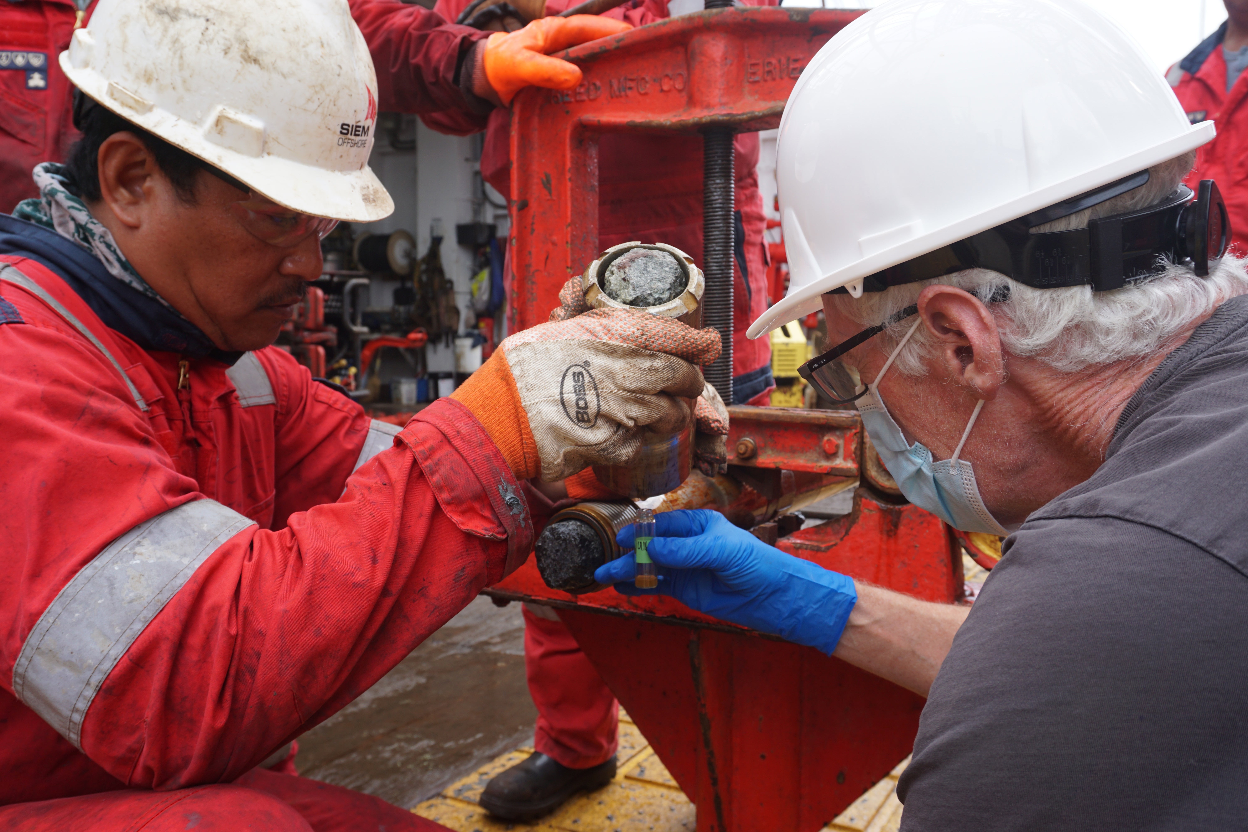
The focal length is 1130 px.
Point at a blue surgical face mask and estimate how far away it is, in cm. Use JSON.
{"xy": [920, 468], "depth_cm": 66.7}
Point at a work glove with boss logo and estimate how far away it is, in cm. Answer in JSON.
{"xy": [588, 389], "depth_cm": 68.2}
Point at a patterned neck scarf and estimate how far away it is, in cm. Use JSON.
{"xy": [79, 226], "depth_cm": 72.0}
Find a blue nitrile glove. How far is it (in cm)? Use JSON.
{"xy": [739, 578], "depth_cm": 77.1}
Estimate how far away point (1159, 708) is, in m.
0.441
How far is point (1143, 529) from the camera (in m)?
0.463
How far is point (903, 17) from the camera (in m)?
0.626
